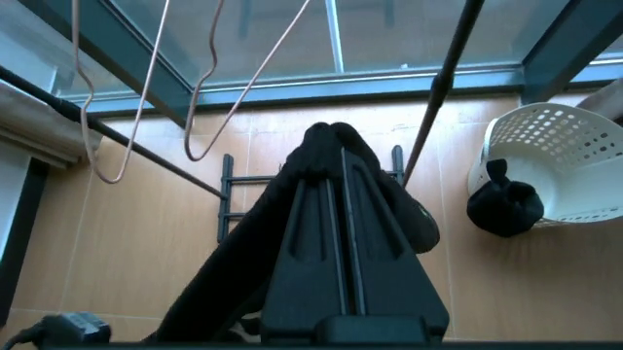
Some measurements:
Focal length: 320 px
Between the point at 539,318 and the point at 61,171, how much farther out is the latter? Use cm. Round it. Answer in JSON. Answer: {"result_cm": 50}
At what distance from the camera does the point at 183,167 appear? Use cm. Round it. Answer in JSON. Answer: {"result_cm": 148}
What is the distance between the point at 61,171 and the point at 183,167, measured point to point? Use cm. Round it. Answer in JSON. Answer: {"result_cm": 68}
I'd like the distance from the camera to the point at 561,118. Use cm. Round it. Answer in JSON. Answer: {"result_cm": 104}
